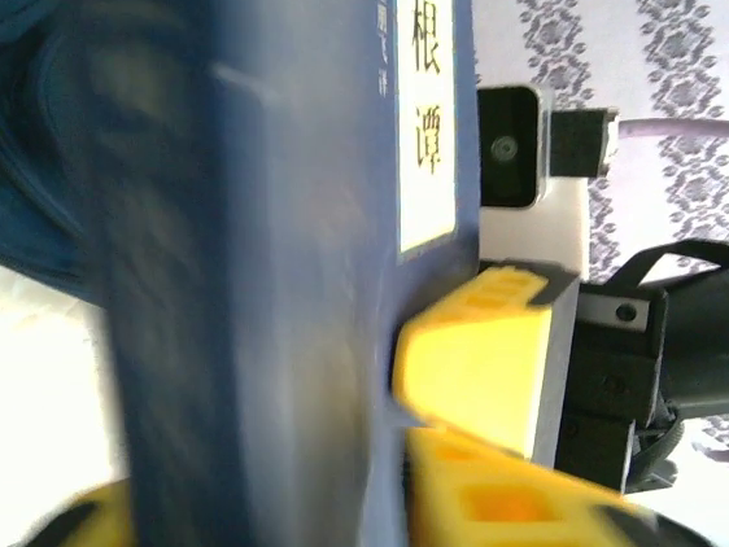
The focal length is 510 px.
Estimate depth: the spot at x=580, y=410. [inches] 6.3 in
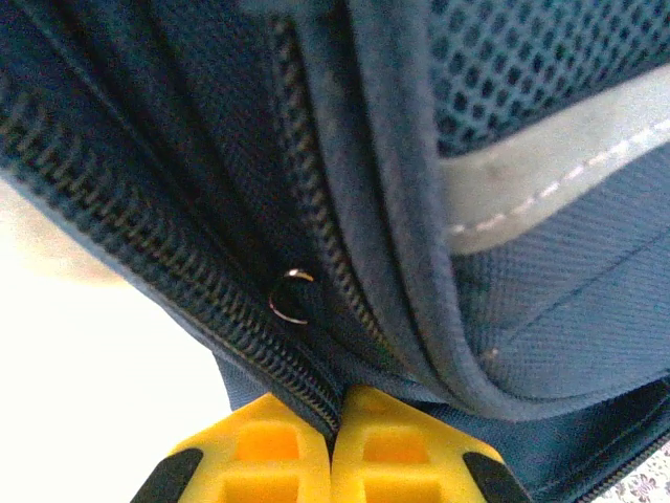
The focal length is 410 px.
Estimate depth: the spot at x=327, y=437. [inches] 2.7 in
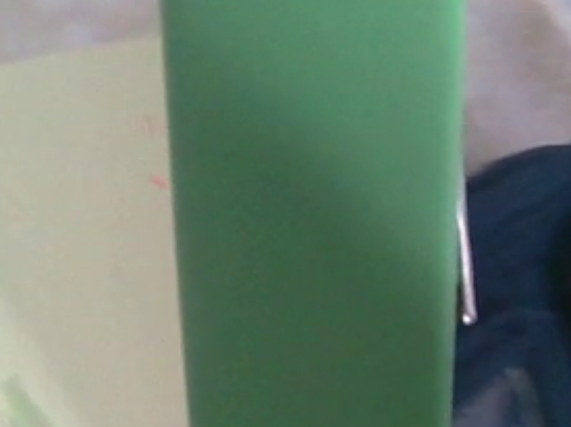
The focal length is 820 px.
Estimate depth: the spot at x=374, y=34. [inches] 1.9 in
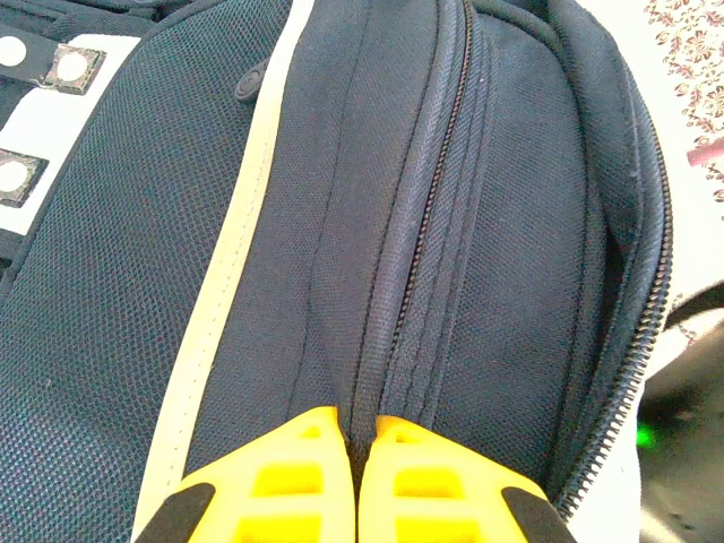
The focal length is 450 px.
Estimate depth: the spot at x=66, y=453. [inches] 4.5 in
